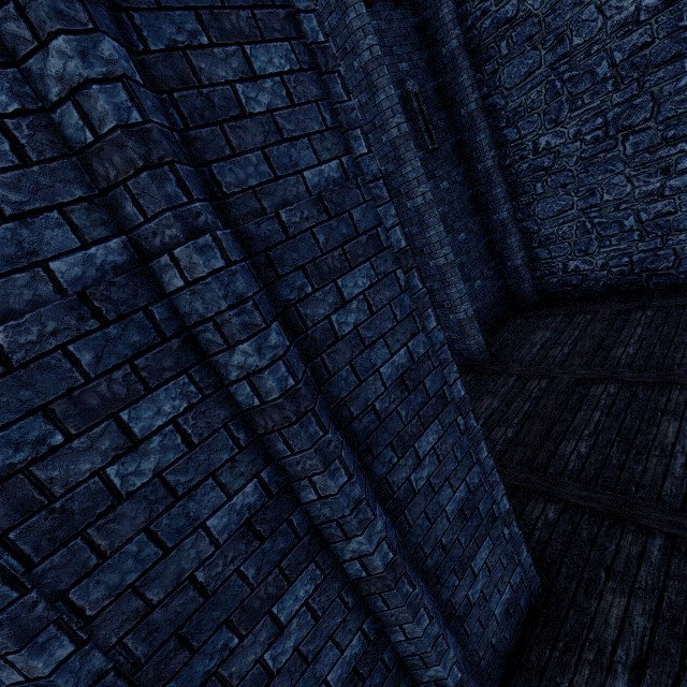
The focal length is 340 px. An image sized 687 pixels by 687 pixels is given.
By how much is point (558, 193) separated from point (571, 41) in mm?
3171

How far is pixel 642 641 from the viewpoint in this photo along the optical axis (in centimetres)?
338

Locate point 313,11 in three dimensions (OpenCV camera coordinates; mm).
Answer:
(-199, -2240, 2316)

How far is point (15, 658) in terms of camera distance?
1.45 metres

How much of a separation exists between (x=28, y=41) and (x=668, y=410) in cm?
802

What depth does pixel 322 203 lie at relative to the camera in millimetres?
2350

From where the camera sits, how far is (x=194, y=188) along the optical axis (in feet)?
5.75

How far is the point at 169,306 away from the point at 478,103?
10.6 m

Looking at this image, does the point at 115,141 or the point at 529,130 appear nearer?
the point at 115,141

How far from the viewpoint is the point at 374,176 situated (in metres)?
2.62

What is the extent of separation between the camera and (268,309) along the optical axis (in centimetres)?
200

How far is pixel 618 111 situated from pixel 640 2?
176 cm

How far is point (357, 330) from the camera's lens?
2518 millimetres

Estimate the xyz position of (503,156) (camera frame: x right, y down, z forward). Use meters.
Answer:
(4.47, -5.21, 9.56)

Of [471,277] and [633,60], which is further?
[471,277]

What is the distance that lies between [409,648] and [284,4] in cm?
466

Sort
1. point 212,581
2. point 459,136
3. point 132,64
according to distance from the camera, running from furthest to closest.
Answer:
1. point 459,136
2. point 212,581
3. point 132,64

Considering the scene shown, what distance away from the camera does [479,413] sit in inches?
293

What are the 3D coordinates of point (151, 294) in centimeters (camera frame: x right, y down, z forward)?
(-97, -25, 174)

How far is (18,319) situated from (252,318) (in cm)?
97

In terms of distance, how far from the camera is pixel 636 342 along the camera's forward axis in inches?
285

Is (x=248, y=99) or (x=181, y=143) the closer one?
(x=181, y=143)

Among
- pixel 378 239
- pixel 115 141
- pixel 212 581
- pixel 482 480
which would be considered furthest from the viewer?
pixel 482 480
